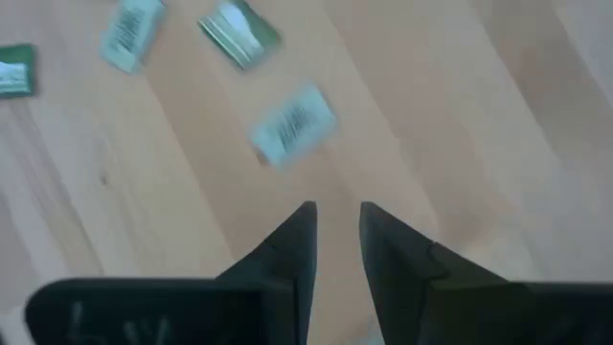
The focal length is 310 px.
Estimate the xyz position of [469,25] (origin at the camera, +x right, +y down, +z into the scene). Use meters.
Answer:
(0.117, -0.105, 0.221)

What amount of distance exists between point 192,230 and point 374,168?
5.42 inches

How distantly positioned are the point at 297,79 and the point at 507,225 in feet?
0.582

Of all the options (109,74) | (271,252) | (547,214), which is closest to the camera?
(271,252)

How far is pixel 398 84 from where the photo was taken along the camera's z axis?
8.71 inches

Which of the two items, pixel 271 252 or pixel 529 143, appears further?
pixel 529 143

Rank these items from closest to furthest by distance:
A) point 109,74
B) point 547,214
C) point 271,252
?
point 271,252 → point 547,214 → point 109,74

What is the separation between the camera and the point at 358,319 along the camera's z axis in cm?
21.2

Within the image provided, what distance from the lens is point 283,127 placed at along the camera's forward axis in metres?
0.224

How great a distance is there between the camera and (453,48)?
0.221 metres

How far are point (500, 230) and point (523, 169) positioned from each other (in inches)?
1.78

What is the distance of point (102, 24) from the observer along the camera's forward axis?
23.7 centimetres

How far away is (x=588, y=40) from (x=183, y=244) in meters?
0.319

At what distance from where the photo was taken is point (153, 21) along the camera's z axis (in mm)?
234

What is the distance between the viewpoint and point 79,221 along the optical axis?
0.749 ft

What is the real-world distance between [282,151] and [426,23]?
5.48 inches

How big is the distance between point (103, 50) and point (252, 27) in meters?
0.116

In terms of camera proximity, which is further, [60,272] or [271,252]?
[60,272]

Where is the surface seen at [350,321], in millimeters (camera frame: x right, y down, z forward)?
(30, 103, 212)

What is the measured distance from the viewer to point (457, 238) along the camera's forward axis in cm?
21.2

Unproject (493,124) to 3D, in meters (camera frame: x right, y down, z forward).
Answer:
(0.131, -0.033, 0.215)

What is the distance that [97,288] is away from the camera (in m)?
0.035
